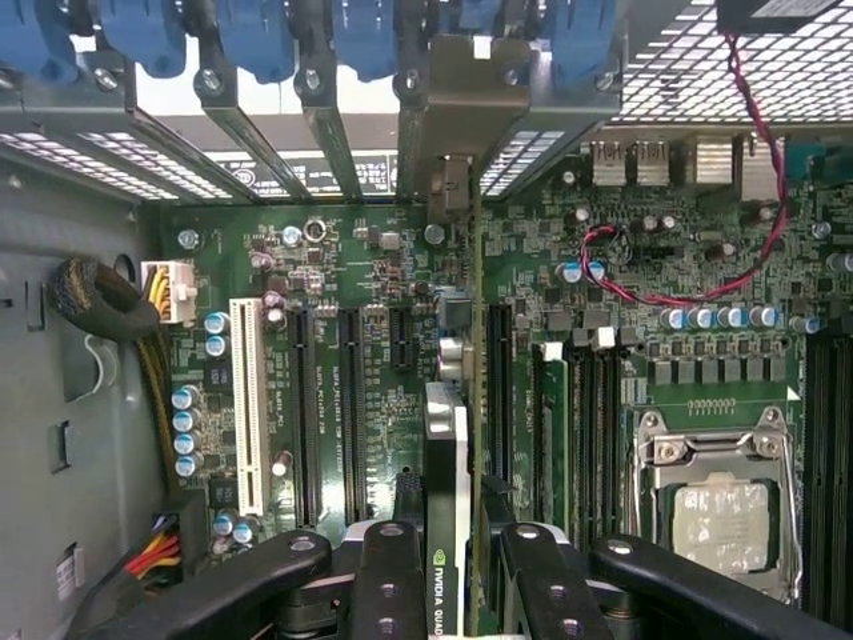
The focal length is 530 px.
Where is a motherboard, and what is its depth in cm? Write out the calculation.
Pixel: (649, 420)
Endpoints: (172, 372), (831, 372)
Size in the image = 831 - 172 = 659 px
Actual size ≈ 28.3 cm
Depth = focal length * actual size / size in the image = 530 * 28.3 / 659 = 22.8 cm
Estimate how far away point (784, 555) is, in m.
0.230
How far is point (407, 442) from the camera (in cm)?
22.2
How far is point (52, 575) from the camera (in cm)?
15.2
